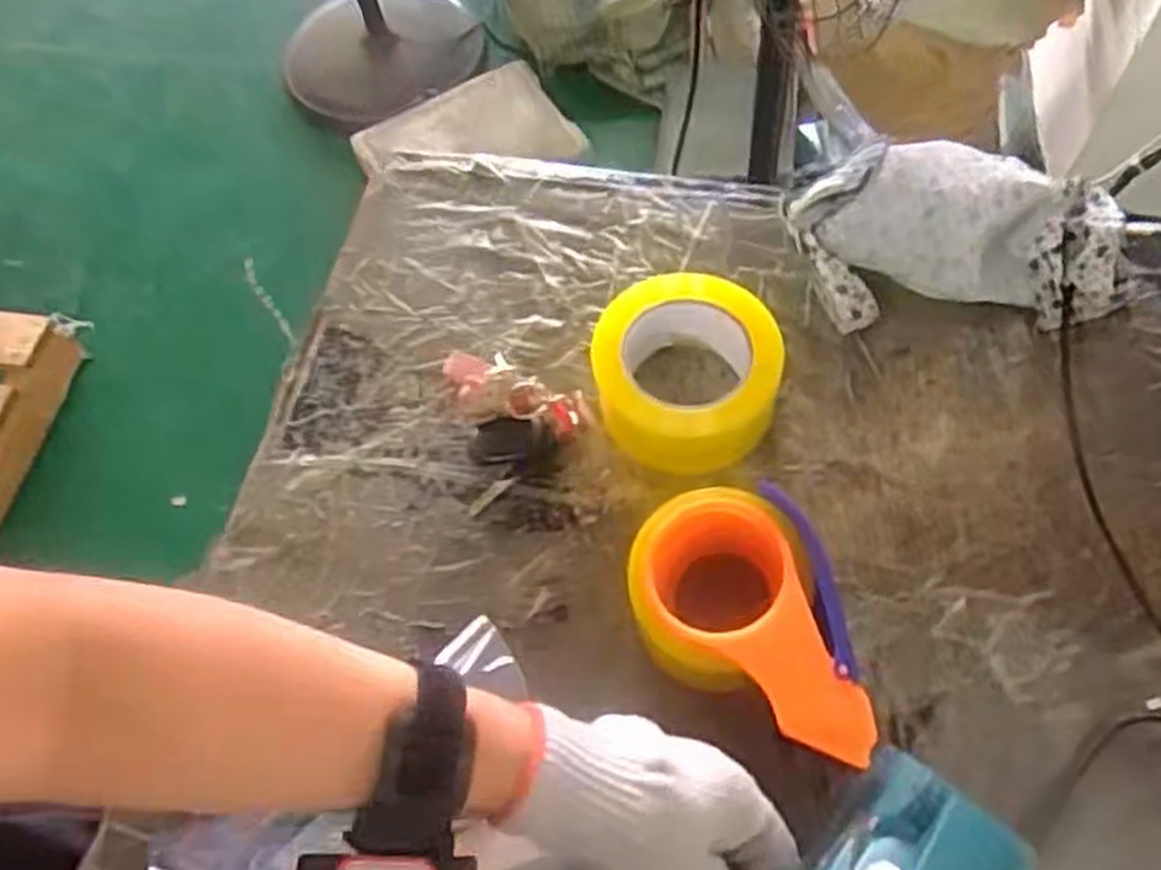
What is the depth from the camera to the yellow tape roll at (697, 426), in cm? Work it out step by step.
Edge pixels: (686, 272), (686, 477)
True size across the line of sight ≈ 13.4 cm
Size in the image = 477 - 272 = 205 px
Focal length ≈ 930 px
Depth = focal length * true size / size in the image = 930 * 13.4 / 205 = 60.8 cm
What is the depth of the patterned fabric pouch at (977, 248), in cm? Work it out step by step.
Edge pixels: (787, 221), (1124, 214)
True size across the line of sight ≈ 23.5 cm
Size in the image = sqrt((1124 - 787)^2 + (221 - 214)^2) = 337 px
Depth = focal length * true size / size in the image = 930 * 23.5 / 337 = 64.9 cm
